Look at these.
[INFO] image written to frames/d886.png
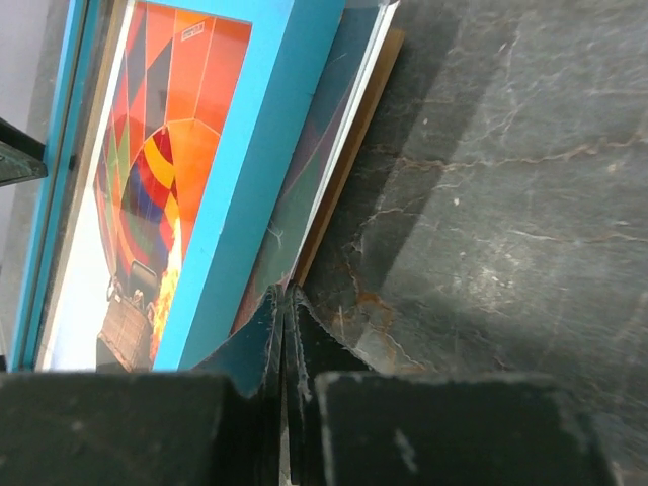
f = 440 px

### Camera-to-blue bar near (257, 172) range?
5.8 inches.

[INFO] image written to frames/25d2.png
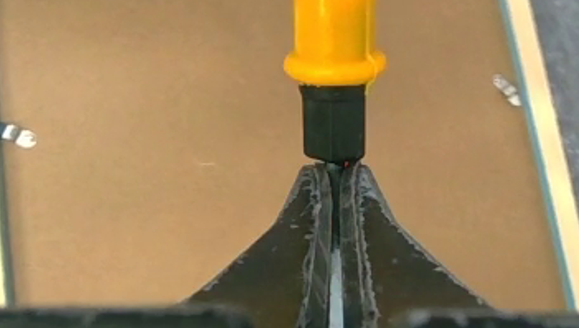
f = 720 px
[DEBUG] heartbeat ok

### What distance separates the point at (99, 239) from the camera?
15.7 inches.

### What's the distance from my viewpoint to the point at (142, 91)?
16.2 inches.

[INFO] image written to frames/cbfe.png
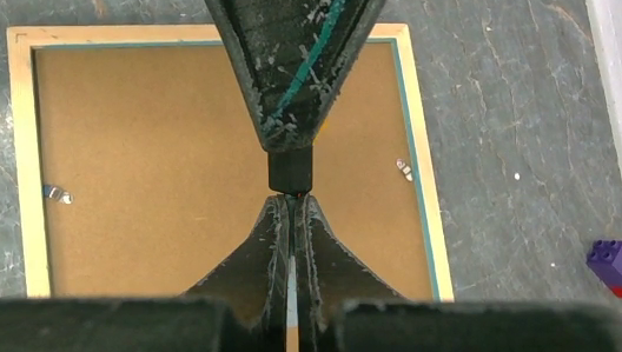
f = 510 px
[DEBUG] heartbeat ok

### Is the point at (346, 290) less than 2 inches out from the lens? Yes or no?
No.

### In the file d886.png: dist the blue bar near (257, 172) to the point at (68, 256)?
12.9 inches.

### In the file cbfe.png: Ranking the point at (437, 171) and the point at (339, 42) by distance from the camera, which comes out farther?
The point at (437, 171).

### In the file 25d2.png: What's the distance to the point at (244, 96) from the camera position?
16.4 inches.

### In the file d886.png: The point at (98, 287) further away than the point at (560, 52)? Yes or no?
Yes.

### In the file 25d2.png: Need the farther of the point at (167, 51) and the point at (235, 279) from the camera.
The point at (167, 51).

